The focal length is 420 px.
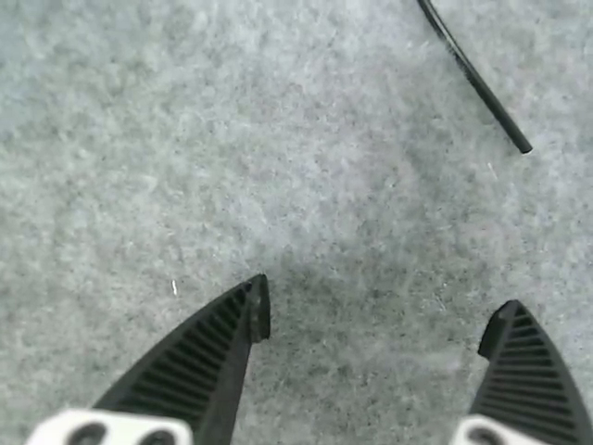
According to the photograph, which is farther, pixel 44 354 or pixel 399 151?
pixel 399 151

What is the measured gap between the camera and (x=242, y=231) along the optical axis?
13.6 centimetres

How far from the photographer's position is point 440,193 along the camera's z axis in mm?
151

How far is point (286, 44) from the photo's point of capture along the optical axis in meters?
0.142

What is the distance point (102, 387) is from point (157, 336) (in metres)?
0.022

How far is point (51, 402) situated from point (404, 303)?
11.5 cm

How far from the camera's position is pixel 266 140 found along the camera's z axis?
0.139m

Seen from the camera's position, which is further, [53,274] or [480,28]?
[480,28]

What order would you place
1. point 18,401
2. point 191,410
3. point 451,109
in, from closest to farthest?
point 191,410 → point 18,401 → point 451,109

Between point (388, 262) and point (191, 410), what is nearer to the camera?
point (191, 410)

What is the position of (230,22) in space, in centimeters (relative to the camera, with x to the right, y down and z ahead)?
(-2.4, -6.6, 13.8)

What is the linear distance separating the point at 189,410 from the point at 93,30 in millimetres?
116

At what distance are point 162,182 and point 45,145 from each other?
35mm

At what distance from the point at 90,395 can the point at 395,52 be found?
150 mm

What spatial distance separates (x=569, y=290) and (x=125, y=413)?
0.159 metres

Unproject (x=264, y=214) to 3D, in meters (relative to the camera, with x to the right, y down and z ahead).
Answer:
(-0.013, -0.003, 0.138)

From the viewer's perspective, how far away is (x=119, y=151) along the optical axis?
0.425 ft

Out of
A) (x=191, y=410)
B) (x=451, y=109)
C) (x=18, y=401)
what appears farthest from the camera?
(x=451, y=109)

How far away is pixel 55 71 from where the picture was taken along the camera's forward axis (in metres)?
0.127

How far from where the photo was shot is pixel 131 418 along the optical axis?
0.071 m

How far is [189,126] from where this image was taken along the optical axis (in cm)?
13.4

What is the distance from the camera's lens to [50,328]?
0.405 ft

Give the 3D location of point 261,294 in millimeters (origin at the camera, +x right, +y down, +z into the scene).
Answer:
(-12, 20, 117)
